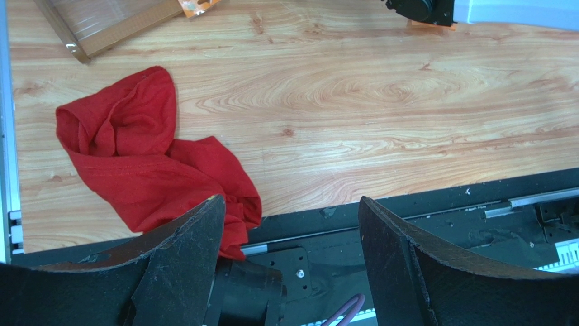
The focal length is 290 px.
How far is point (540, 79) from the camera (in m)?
0.53
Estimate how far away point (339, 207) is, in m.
0.45
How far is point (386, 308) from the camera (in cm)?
10.4
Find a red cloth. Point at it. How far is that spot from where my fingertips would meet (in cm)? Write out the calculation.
Where the fingertips would meet: at (292, 203), depth ≈ 14.9 cm
Red cloth: at (151, 172), depth ≈ 34.3 cm
Forward = object depth - fingertip depth = 34.3 - 14.9 = 19.4 cm
Right of the fingertips ≈ -16.6 cm
Down from the fingertips ≈ -1.1 cm
Distance = sqrt(forward^2 + right^2 + down^2) = sqrt(19.4^2 + (-16.6)^2 + (-1.1)^2) = 25.6 cm
